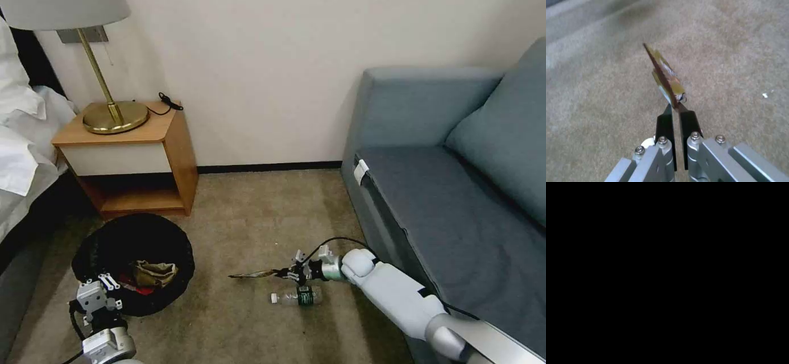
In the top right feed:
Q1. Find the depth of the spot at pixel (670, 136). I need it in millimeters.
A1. 89

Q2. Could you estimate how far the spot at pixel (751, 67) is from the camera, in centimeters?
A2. 28.3

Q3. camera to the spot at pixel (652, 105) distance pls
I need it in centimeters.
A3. 27.2

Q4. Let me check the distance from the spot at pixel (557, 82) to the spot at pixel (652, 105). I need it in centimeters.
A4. 29.3

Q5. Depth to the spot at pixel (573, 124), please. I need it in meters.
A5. 0.273

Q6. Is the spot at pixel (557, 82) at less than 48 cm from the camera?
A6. yes

